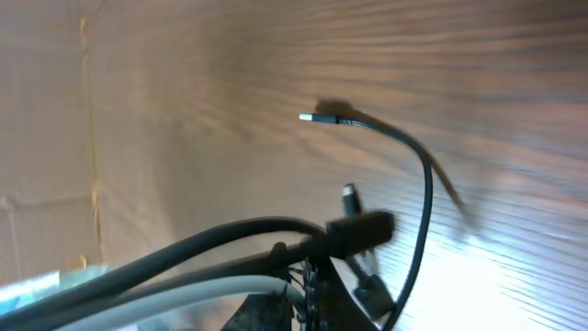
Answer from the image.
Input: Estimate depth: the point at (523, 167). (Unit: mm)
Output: 153 mm.
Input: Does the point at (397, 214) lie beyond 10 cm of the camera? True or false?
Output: True.
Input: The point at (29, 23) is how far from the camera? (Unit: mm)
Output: 689 mm.
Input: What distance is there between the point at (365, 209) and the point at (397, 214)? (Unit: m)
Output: 0.025 m.
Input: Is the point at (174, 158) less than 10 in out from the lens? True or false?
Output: False.
